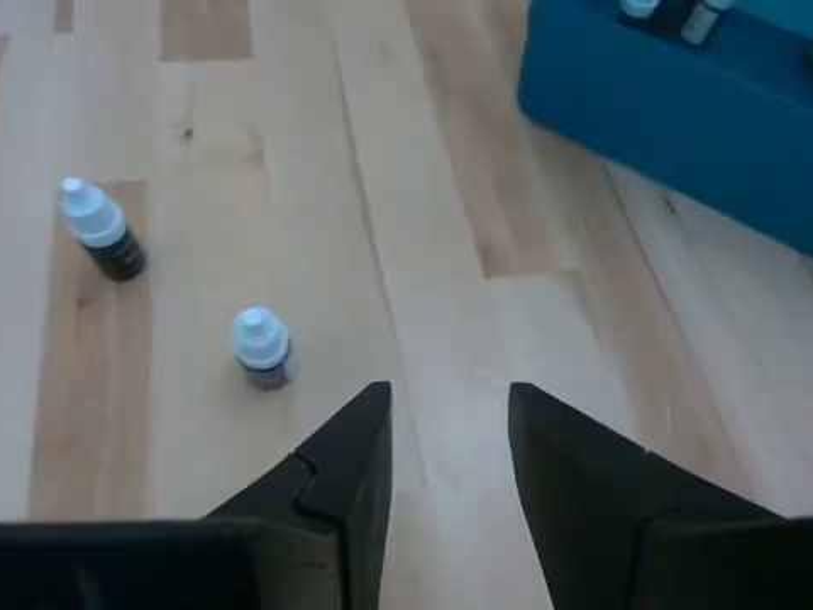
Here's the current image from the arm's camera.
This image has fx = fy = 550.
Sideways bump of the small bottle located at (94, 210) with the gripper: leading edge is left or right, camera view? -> left
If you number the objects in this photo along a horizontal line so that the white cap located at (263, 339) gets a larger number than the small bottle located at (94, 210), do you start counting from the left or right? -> left
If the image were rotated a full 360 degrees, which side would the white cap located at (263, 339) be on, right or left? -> left
